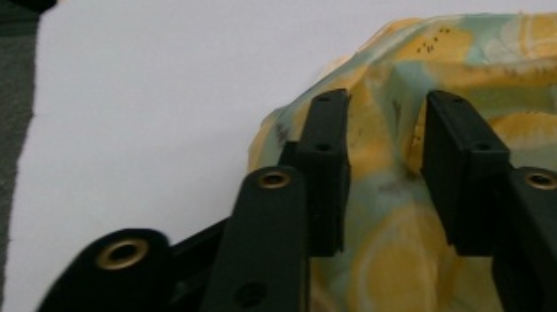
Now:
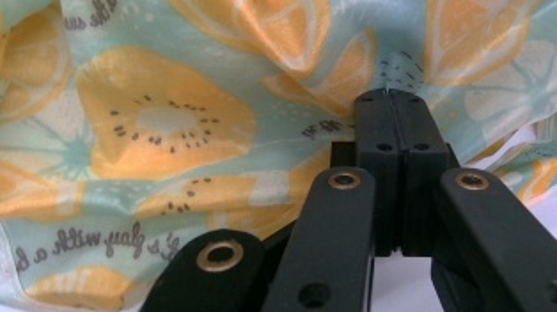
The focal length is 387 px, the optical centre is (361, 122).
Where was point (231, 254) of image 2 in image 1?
on the gripper
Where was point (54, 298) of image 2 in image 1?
out of view
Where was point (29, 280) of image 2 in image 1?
out of view
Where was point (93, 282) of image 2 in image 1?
out of view
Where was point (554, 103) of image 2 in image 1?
out of view
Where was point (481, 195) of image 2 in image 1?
on the gripper
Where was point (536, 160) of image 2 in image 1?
out of view
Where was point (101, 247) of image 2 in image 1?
out of view
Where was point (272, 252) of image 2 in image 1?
on the gripper
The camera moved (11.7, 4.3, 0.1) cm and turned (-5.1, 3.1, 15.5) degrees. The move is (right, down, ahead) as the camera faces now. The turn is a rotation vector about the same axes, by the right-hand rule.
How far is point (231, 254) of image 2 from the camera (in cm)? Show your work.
In image 1: it moves with the camera, so can't triangulate
Depth ≈ 6.2 cm
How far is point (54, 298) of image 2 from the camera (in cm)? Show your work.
In image 1: out of view, so can't triangulate
Depth ≈ 9.8 cm
